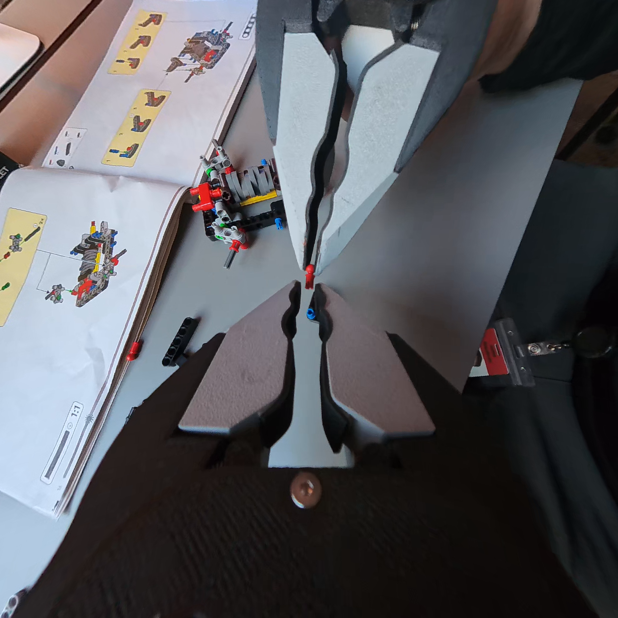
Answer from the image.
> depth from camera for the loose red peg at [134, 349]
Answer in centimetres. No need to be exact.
20 centimeters
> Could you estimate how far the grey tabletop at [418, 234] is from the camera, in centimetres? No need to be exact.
20 centimeters
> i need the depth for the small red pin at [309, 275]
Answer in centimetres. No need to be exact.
15 centimeters
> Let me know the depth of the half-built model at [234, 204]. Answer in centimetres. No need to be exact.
22 centimeters
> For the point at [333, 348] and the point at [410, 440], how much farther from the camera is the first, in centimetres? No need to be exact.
3 centimeters
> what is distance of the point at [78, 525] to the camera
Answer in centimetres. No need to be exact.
5 centimeters
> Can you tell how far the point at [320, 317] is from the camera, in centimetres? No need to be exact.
11 centimeters
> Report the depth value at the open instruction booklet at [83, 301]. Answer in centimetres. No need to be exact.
22 centimeters
